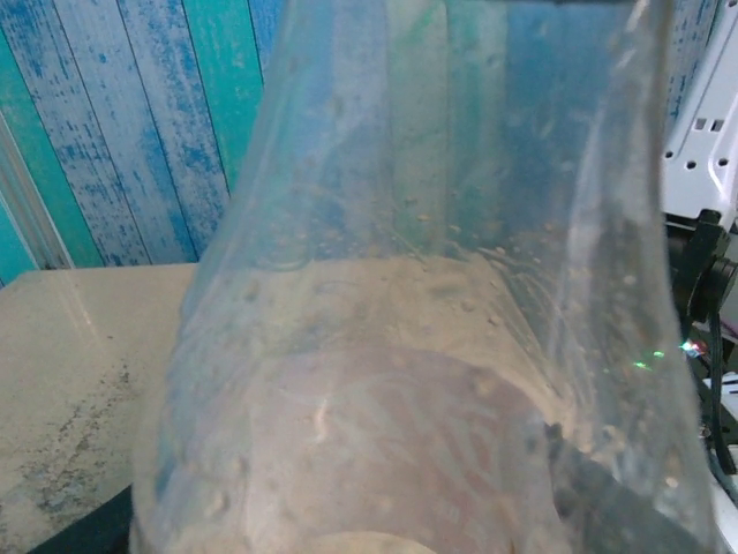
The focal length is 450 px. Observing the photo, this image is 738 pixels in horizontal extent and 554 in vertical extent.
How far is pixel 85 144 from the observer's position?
64.1 centimetres

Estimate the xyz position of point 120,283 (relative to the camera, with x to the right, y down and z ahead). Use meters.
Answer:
(-0.348, 0.008, 0.621)

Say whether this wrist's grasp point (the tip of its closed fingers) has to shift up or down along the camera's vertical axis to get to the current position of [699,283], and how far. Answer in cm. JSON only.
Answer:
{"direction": "up", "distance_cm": 2.9}

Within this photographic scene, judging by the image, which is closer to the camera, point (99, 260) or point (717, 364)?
point (717, 364)

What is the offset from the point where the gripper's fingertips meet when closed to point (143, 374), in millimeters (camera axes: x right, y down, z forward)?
(-232, 65, 359)

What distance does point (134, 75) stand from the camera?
1.936 ft

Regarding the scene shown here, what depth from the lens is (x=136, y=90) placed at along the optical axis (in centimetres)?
60.0

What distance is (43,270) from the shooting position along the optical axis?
0.70 metres

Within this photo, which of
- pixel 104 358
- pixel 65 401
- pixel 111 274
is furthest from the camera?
pixel 111 274

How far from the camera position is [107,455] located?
37.0 cm

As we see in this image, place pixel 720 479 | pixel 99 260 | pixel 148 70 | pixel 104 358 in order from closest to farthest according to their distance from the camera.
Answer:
pixel 720 479, pixel 104 358, pixel 148 70, pixel 99 260

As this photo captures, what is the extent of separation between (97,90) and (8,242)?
26.9 centimetres

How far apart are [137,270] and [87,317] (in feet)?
0.39

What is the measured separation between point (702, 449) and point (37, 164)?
0.86 metres

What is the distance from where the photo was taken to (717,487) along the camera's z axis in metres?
0.31

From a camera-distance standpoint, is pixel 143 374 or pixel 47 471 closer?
pixel 47 471

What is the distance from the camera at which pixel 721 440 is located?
0.33m

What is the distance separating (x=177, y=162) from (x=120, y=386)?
34.5cm

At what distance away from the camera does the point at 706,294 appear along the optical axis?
0.33m

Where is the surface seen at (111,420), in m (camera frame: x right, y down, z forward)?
(-0.235, 0.129, 0.403)

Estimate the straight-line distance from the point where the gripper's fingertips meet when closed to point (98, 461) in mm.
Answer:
369

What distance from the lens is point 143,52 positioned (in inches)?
22.66

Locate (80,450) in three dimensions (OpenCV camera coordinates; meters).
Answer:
(-0.245, 0.146, 0.375)

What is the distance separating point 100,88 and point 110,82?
1.7 cm

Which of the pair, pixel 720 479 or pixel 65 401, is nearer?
pixel 720 479

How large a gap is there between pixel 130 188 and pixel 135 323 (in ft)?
0.81

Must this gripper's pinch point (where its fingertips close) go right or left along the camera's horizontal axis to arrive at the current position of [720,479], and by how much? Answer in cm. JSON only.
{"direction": "right", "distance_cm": 24.7}
